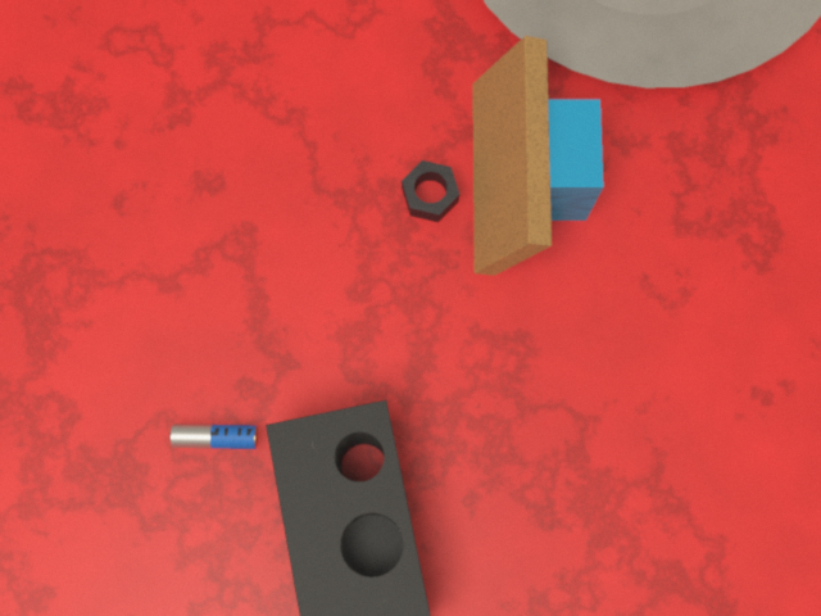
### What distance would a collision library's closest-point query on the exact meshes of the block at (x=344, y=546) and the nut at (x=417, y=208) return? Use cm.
13

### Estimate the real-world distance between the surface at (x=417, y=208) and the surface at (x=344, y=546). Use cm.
21

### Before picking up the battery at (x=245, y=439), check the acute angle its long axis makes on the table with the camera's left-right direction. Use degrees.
1

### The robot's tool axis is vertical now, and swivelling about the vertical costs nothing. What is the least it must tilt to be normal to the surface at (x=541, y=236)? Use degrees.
21

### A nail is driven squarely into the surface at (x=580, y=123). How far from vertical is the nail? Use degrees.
0

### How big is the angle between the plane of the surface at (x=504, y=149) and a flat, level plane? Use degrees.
68

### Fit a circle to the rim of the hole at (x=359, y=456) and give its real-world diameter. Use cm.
3

